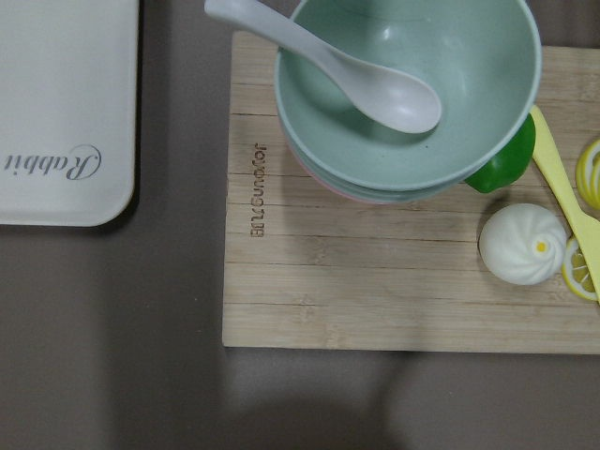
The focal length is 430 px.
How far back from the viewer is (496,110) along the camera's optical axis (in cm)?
23.8

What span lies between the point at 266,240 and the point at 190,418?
0.152 m

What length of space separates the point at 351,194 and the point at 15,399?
305 millimetres

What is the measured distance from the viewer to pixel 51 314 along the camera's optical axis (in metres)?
0.335

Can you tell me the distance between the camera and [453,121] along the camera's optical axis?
10.41 inches

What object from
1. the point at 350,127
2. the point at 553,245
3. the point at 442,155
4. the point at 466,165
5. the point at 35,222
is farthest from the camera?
the point at 35,222

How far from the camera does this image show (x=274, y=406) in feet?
1.115

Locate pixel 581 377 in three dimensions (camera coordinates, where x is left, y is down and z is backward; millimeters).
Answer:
(-226, 124, -347)

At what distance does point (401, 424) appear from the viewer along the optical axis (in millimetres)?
343

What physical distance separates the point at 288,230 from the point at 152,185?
112 mm

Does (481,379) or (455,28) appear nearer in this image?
(455,28)

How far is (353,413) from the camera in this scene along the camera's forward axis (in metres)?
0.342

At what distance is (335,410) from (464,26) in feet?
0.935

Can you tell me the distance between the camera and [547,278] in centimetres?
31.7

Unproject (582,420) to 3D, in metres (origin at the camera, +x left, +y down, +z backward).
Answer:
(-0.227, 0.159, -0.347)

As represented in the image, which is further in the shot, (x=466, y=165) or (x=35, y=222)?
(x=35, y=222)

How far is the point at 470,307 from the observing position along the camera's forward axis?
0.339m

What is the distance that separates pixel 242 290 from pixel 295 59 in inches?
6.79

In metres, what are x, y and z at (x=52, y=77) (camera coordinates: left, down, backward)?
(0.194, -0.114, -0.336)

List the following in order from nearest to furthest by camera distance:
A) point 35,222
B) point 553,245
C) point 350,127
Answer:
1. point 350,127
2. point 553,245
3. point 35,222

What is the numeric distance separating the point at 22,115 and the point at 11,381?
206 millimetres

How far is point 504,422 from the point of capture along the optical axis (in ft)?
1.133

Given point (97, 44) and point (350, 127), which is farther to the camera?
point (97, 44)
